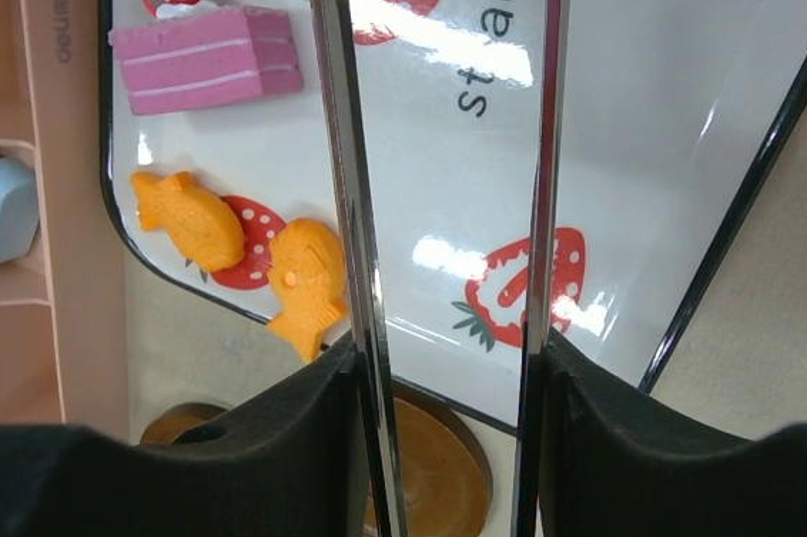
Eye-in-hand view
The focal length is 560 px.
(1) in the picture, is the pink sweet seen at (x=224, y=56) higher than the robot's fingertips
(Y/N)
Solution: Y
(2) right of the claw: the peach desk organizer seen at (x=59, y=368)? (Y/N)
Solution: N
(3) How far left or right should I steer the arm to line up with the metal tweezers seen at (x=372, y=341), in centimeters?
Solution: 1.8 centimeters left
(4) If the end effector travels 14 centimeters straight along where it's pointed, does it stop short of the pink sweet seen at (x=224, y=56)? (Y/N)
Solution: N
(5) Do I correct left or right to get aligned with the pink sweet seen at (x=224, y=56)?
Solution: Left
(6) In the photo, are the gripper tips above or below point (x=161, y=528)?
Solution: Above
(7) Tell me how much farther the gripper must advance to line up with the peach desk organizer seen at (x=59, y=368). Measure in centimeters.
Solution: 5.8 centimeters
